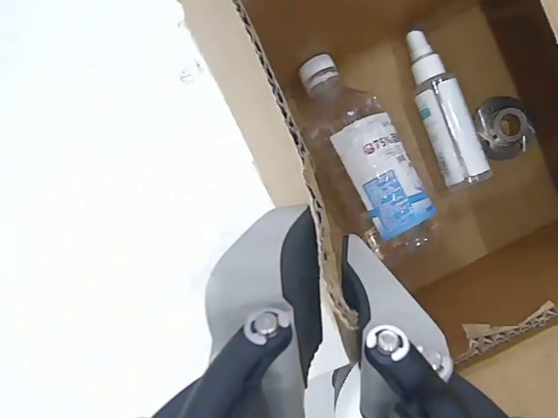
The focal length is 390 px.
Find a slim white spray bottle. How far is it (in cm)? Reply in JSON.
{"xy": [445, 121], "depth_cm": 27.0}
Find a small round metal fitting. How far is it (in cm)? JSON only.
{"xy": [505, 125], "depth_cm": 29.2}
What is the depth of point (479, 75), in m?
0.297
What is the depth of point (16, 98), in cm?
30.4
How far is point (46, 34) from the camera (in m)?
0.297
